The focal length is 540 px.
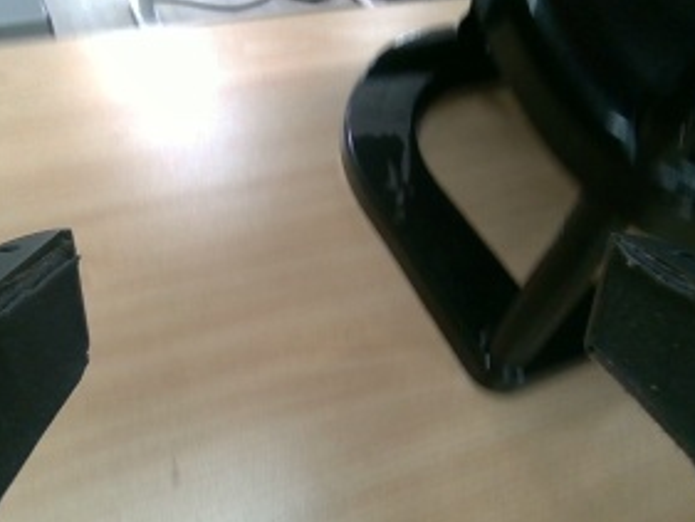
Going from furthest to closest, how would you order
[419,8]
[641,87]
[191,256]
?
[419,8], [191,256], [641,87]

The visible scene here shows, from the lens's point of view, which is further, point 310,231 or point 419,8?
point 419,8

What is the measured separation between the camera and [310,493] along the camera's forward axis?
0.172 m

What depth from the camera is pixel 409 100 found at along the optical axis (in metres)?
0.311

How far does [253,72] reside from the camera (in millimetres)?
328

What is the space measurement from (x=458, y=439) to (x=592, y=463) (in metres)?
0.048

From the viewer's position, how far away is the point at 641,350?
0.083 m

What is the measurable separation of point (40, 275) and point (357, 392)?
141mm

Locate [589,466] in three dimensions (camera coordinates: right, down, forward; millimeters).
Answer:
(85, 73, 196)

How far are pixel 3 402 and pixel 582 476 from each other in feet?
0.620

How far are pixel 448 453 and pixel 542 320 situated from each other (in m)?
0.056

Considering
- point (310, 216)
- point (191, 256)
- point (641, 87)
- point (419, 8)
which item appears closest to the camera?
point (641, 87)

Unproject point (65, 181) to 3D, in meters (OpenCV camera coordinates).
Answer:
(-0.132, -0.037, 0.239)

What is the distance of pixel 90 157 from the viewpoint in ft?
0.829

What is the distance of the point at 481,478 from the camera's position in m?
0.186

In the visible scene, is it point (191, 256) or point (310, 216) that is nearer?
point (191, 256)

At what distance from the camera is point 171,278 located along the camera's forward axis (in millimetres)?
215

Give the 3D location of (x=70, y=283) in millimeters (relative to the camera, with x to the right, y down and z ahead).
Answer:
(-42, 3, 78)

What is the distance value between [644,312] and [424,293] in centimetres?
14.5

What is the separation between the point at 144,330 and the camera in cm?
19.7

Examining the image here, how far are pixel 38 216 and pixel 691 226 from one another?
0.772 ft

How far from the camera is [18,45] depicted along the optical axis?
0.303m

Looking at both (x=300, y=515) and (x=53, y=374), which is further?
(x=300, y=515)
